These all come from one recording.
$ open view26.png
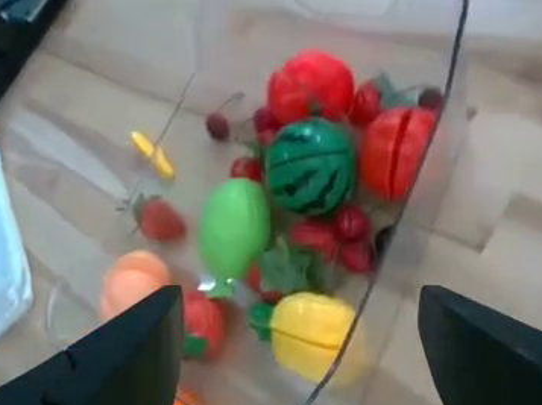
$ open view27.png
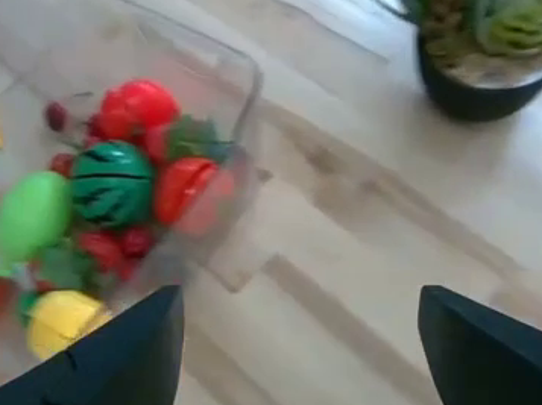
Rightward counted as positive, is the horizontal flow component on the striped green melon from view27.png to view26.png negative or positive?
positive
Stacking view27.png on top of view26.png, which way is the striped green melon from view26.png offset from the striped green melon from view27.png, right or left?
right
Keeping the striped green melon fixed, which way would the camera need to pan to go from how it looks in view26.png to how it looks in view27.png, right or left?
right
